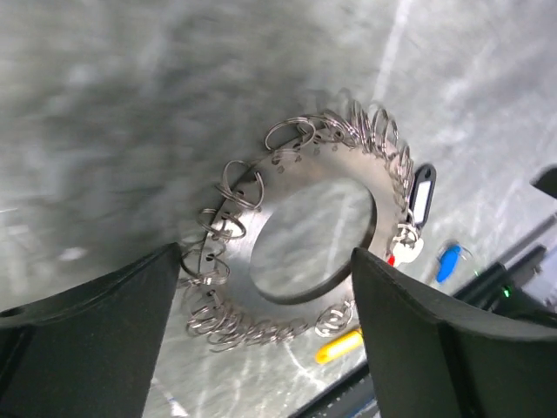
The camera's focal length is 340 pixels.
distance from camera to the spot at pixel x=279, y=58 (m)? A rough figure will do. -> ~0.13 m
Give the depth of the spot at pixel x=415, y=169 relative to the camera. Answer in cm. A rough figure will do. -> ~22 cm
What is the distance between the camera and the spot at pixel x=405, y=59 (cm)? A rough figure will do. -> ~17 cm
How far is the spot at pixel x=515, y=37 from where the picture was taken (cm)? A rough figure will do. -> ~21 cm
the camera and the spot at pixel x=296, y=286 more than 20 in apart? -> no
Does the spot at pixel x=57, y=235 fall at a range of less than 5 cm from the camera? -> no
